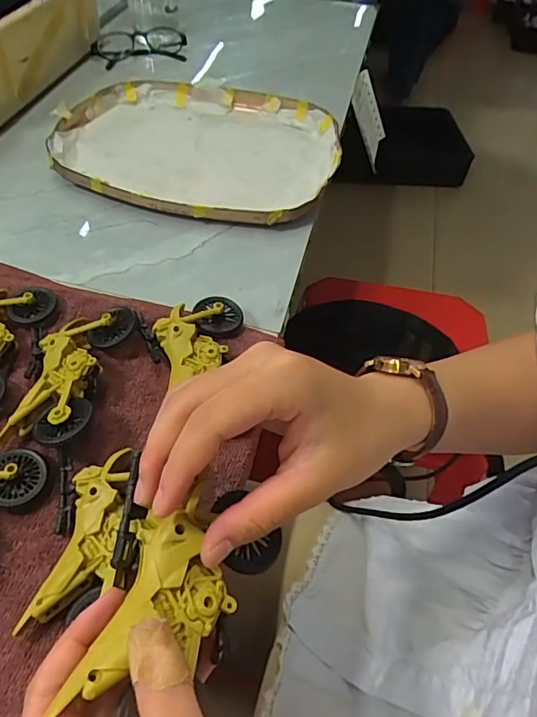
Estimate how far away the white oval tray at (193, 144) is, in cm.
55.2
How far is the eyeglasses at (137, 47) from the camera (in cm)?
71.7
